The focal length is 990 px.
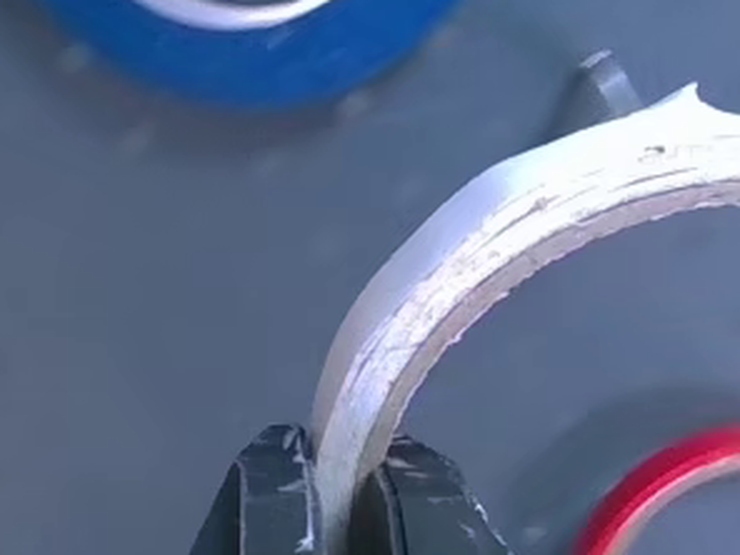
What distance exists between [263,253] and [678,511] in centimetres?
12.9

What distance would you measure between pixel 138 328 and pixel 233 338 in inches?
1.02

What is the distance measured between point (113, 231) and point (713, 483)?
0.555ft

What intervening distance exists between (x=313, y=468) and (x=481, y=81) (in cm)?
15.5

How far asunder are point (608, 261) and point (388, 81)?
6.9 cm

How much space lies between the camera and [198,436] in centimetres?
26.9

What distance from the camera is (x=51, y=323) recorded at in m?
0.26

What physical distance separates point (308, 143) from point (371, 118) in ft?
0.05

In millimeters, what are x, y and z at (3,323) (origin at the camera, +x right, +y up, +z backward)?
(-100, -12, -263)

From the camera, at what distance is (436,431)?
0.27 m

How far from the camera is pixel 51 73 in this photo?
0.25 metres

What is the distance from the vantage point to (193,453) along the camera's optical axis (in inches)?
10.64

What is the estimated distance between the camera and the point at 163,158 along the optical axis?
0.25 m

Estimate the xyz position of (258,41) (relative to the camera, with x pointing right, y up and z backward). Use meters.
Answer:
(-0.026, 0.053, -0.231)

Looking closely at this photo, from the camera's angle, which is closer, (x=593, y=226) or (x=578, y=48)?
(x=593, y=226)

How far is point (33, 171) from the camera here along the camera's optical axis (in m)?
0.25

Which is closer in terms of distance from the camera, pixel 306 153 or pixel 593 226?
pixel 593 226

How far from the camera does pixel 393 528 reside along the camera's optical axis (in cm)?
9.6

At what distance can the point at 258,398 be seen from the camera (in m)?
0.27

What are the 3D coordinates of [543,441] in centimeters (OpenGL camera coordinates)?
(4.6, -4.4, -26.6)

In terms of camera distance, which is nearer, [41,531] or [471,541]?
[471,541]
